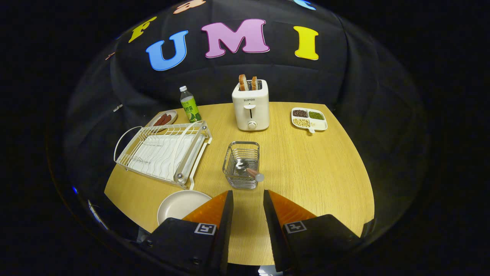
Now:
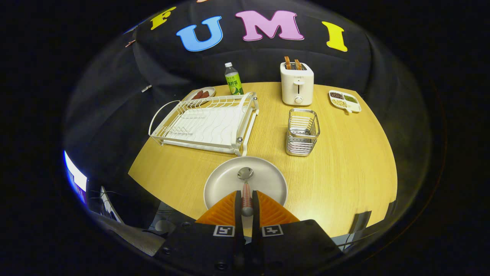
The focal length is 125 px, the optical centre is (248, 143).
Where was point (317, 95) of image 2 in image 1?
[277, 116]
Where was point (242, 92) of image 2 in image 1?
[199, 117]
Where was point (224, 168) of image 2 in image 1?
[173, 200]
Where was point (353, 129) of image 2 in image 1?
[316, 152]
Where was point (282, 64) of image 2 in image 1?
[238, 84]
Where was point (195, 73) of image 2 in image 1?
[161, 94]
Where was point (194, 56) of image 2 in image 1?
[158, 76]
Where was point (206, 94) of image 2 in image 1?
[169, 118]
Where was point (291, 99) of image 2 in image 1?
[244, 124]
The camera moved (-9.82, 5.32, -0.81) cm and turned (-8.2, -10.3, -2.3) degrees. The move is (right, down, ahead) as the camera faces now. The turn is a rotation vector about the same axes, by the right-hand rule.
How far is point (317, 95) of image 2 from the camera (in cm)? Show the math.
Match in image 1: (277, 116)
Lens distortion: too large to triangulate
Depth by eye ≈ 49.6 cm
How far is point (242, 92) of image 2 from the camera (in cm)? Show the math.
Match in image 1: (199, 117)
Lens distortion: too large to triangulate
Depth by eye ≈ 55.6 cm
